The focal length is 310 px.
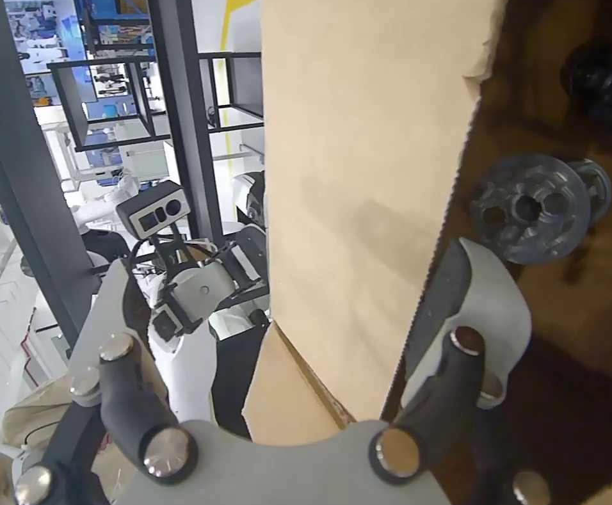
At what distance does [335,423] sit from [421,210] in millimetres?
151

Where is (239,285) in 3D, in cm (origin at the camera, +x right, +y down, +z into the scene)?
(-6.9, 3.6, 31.3)

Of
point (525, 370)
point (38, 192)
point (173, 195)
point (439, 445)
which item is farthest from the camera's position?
point (38, 192)

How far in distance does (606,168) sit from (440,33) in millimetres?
158

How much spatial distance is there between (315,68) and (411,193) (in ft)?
0.212

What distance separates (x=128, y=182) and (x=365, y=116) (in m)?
1.659

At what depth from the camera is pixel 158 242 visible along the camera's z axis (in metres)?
0.328

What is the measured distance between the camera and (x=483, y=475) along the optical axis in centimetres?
7.4

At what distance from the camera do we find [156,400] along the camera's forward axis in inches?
2.81

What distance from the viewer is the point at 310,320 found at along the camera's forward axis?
194 millimetres

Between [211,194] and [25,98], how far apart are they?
464 mm

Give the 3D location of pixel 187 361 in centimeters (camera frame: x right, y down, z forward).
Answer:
(-17.4, 16.2, 45.4)

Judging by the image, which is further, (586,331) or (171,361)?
(171,361)

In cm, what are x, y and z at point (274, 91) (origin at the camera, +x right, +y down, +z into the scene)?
(-1.7, -7.9, 14.8)

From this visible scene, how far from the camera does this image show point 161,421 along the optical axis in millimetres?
66

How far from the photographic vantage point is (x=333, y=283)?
158 mm

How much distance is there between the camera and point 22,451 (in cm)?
73.7

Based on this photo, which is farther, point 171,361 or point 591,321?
point 171,361

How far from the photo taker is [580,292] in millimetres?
191

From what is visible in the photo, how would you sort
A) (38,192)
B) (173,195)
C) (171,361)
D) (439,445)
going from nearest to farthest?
(439,445), (173,195), (171,361), (38,192)

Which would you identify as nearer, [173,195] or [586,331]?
[586,331]

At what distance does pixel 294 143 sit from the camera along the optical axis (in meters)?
0.148

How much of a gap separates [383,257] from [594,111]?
139 millimetres
